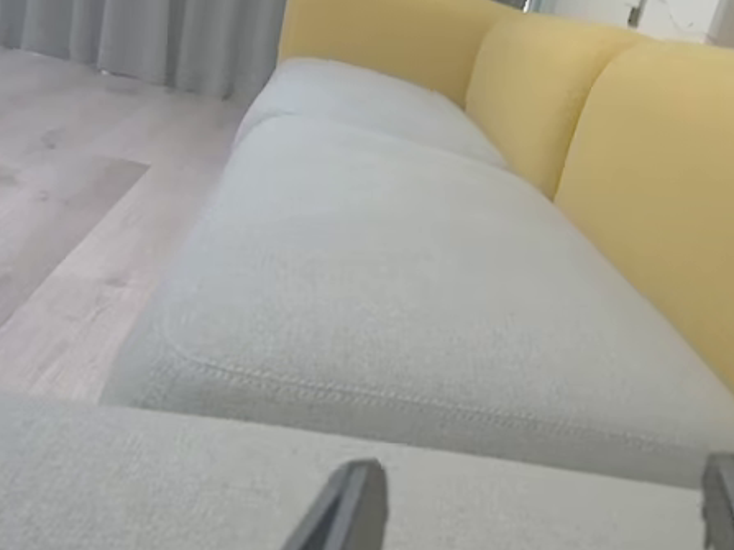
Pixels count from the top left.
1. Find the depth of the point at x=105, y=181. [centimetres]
~217.9 cm
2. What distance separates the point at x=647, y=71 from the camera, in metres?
~1.352 m
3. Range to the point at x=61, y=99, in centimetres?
~297.5 cm
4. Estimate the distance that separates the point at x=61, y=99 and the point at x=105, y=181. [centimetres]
~93.1 cm
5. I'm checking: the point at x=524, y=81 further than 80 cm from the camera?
yes
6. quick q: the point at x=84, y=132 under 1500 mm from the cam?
no
